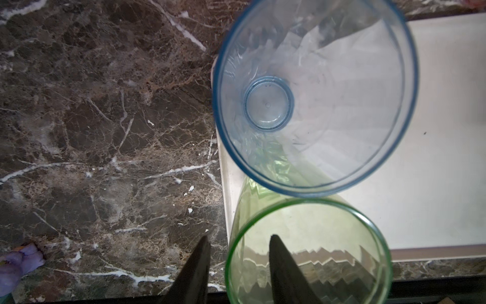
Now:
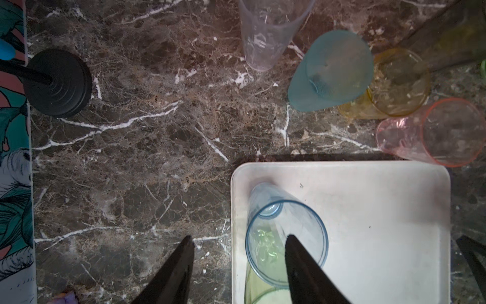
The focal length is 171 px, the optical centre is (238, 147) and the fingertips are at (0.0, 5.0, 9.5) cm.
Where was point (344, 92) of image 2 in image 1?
out of view
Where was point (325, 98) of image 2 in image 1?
out of view
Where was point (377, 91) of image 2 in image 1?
out of view
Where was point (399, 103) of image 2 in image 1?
out of view
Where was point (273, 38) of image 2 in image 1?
out of view
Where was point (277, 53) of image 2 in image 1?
out of view
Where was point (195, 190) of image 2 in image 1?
[162, 101]
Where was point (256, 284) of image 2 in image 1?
[251, 203]
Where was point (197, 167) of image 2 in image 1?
[159, 65]
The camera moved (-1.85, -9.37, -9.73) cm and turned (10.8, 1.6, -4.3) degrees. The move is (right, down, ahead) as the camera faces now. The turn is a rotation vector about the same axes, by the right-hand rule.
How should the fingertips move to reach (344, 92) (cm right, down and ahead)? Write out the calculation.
Same point in image 1: out of view, so can't triangulate
Depth ≈ 19.7 cm
Right of the camera ≈ 12.2 cm
Down from the camera ≈ -5.9 cm
Offset = (right, down, depth) − fingertips = (12.2, -5.9, 19.7) − (0.0, 5.0, 9.5) = (12.2, -10.9, 10.2) cm
Would closing now pinch that exact spot? no
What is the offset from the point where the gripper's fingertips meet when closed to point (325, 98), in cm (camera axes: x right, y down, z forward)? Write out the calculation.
Same point in image 1: out of view, so can't triangulate
Depth ≈ 19.7 cm
Right of the camera ≈ 10.0 cm
Down from the camera ≈ -5.3 cm
Offset = (right, down, depth) − fingertips = (10.0, -5.3, 19.7) − (0.0, 5.0, 9.5) = (10.0, -10.3, 10.2) cm
Would closing now pinch that exact spot? no
